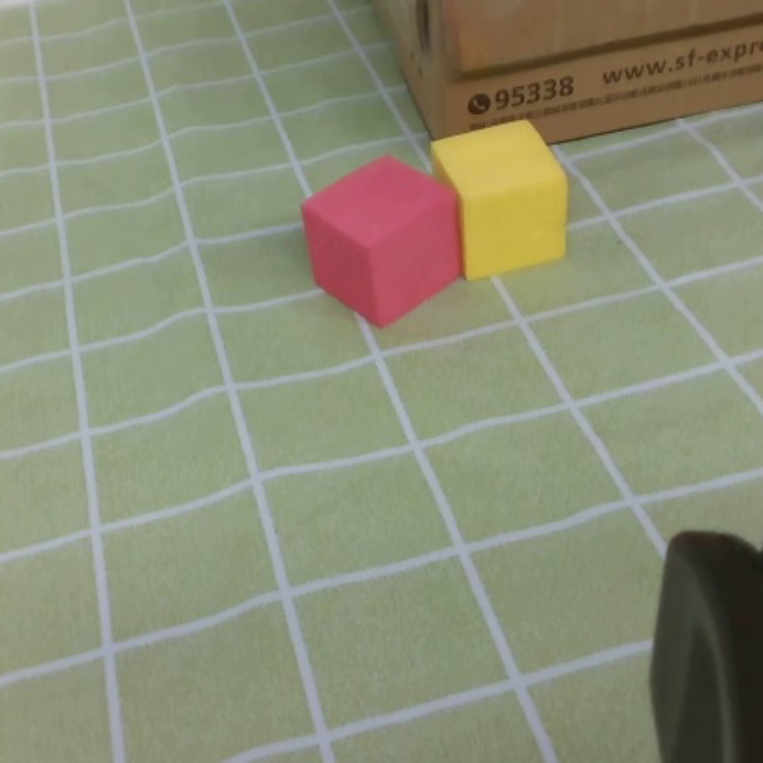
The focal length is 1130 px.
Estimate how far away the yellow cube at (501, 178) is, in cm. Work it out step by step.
True span ≈ 5.1 cm
Edge pixels: (489, 127), (523, 266)
Span in the image = √((523 − 489)² + (266 − 127)²) = 143 px
Depth = focal length × true span / span in the image = 1130 × 5.1 / 143 = 40.3 cm
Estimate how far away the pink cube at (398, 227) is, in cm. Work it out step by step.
True span ≈ 6.0 cm
Edge pixels: (317, 282), (453, 191)
Span in the image = √((453 − 317)² + (282 − 191)²) = 164 px
Depth = focal length × true span / span in the image = 1130 × 6.0 / 164 = 41.3 cm
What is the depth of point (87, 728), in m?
0.29
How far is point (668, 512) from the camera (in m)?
0.32
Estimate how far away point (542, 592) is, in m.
0.30
